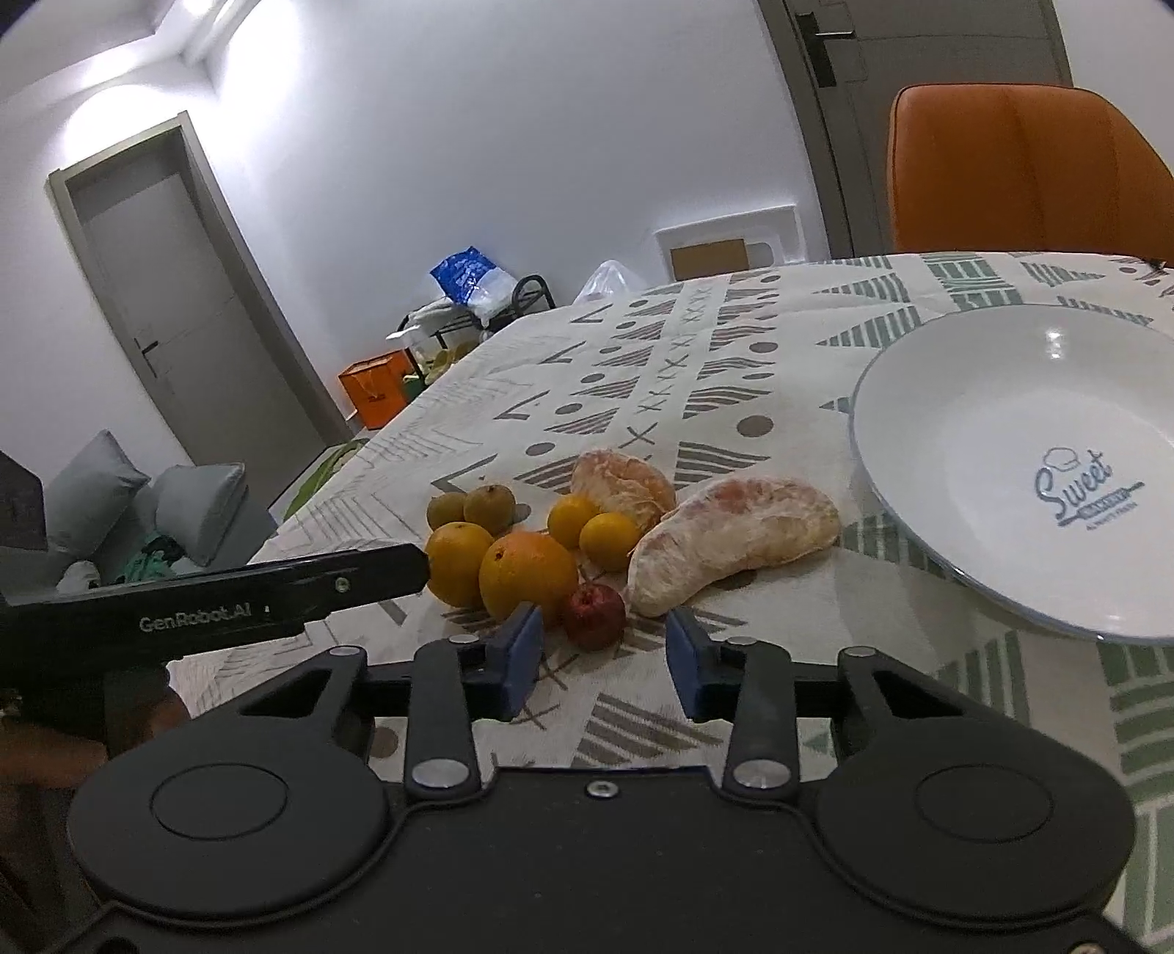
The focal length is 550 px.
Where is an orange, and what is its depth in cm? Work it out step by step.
Position in the image: (527, 564)
Edge pixels: (479, 573), (578, 582)
Span in the image = sqrt((578 - 479)^2 + (582 - 573)^2) = 99 px
Actual span ≈ 4.0 cm
Depth = focal length * actual span / span in the image = 550 * 4.0 / 99 = 22.2 cm
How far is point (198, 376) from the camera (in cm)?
202.0
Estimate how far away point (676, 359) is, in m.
0.37
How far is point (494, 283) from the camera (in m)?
1.85
